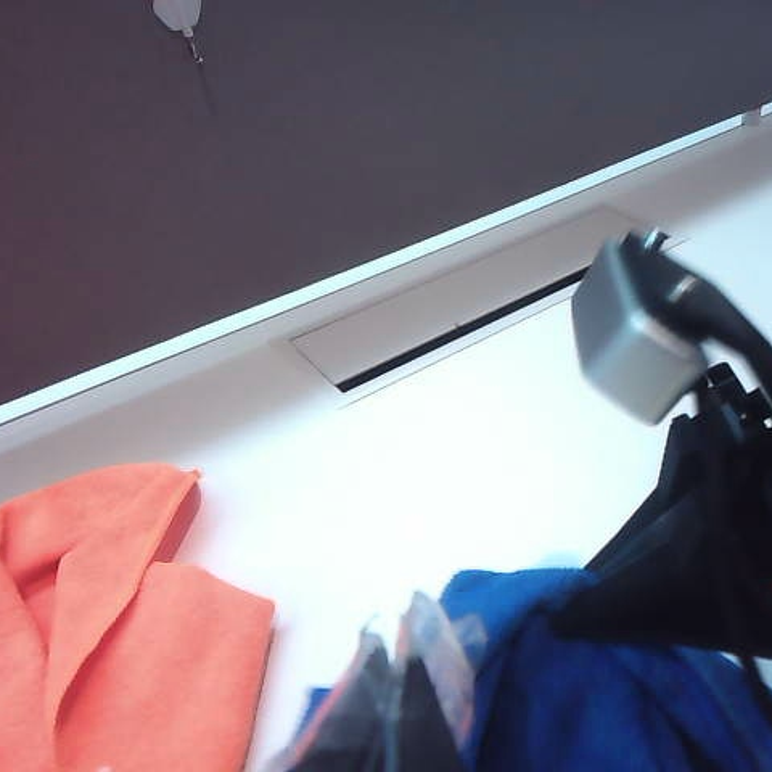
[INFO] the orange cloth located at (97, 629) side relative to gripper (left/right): left
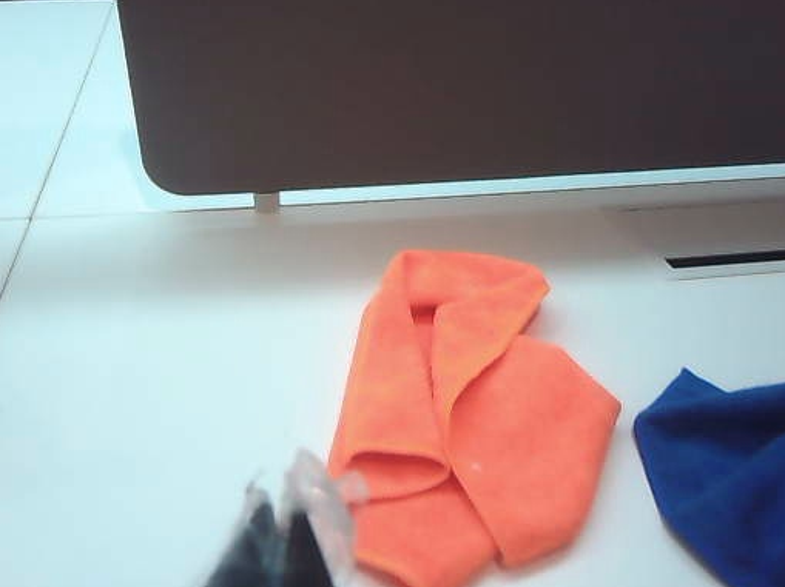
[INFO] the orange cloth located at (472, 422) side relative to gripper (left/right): right
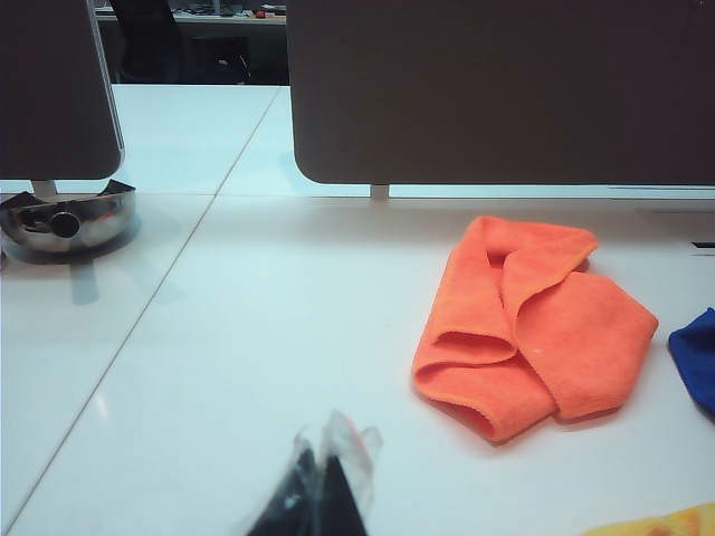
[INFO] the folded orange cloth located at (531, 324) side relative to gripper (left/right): right
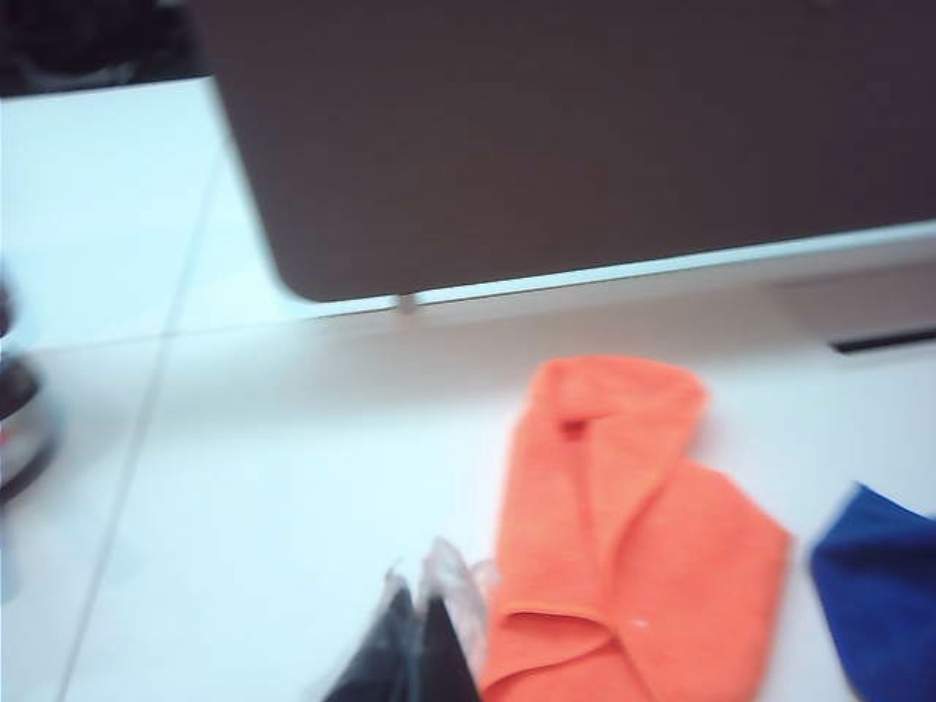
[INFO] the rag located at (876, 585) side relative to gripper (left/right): right
